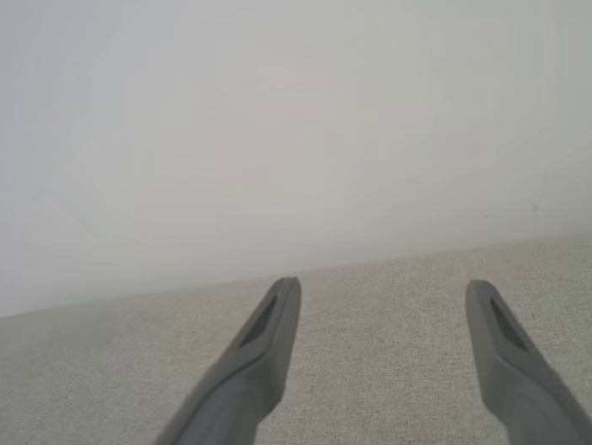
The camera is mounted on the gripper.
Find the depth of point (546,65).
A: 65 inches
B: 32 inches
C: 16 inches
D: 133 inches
C

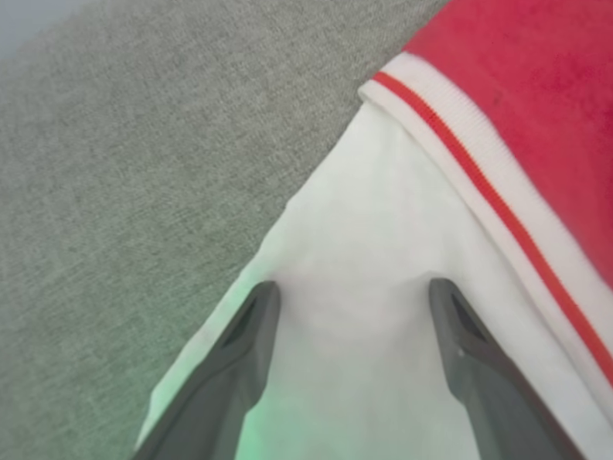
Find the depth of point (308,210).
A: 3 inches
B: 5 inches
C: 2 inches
B

